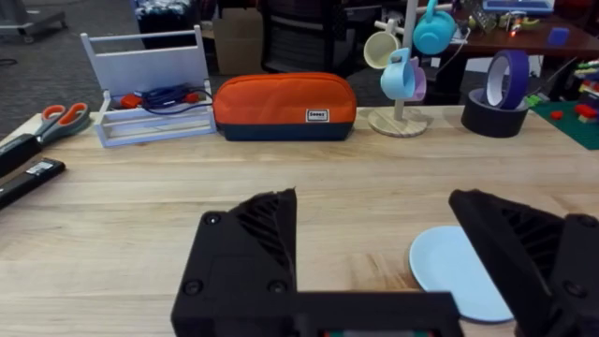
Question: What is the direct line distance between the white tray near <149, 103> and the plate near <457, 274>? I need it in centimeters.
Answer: 51.9 cm

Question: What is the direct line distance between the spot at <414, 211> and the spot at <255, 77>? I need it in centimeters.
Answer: 31.2 cm

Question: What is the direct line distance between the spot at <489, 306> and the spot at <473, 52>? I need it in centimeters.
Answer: 128.8 cm

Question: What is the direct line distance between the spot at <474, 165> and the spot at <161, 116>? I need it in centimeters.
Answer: 50.3 cm

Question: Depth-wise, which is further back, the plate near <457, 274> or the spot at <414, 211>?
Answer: the spot at <414, 211>

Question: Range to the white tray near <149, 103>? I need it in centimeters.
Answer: 57.4 cm

